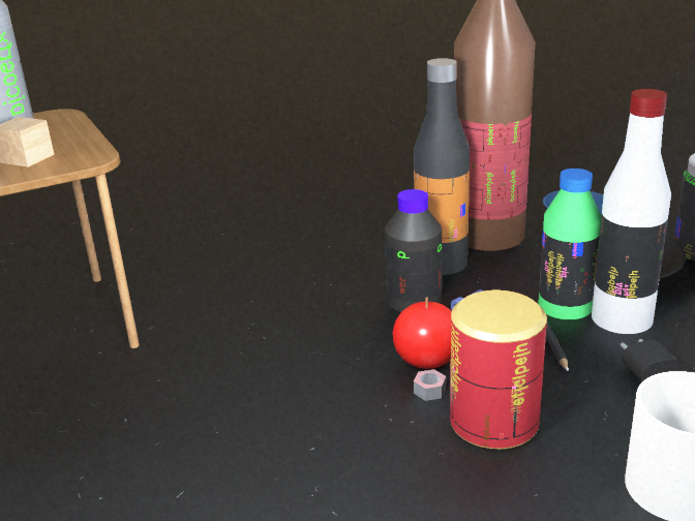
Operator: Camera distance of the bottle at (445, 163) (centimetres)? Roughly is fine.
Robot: 86 cm
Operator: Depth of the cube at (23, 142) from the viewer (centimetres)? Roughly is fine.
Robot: 72 cm
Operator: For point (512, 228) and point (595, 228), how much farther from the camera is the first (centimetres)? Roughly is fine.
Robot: 18 cm
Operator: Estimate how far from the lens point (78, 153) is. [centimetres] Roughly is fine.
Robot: 76 cm
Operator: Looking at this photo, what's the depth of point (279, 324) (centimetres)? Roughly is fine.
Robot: 85 cm
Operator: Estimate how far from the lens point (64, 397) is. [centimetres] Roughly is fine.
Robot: 76 cm
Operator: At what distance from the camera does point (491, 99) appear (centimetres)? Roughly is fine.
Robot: 89 cm
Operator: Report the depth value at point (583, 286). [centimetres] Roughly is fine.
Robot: 82 cm
